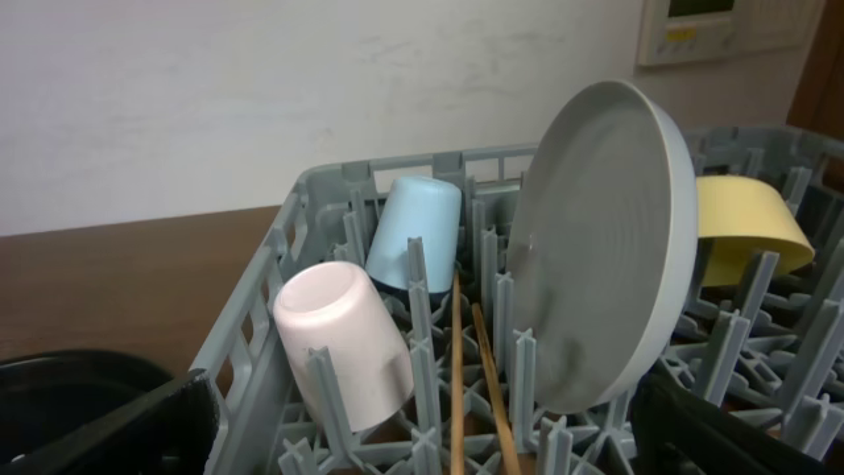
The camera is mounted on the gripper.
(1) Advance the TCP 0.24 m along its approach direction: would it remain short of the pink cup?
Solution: no
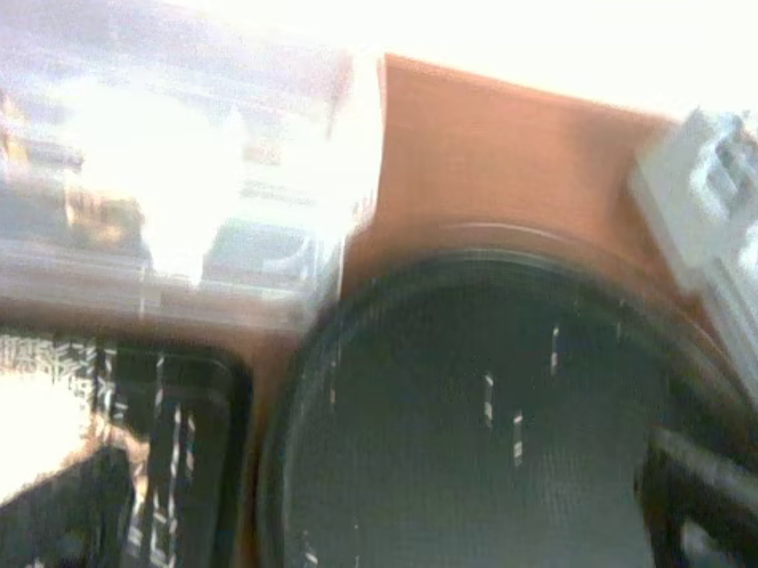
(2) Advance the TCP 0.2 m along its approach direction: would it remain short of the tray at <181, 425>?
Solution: no
